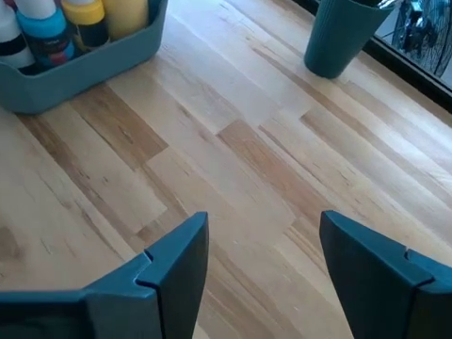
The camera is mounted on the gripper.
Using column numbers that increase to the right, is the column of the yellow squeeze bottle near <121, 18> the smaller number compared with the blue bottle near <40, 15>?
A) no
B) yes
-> A)
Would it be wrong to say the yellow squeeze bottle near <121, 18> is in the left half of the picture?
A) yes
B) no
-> B)
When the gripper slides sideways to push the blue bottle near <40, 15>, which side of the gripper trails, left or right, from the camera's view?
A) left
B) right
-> B)
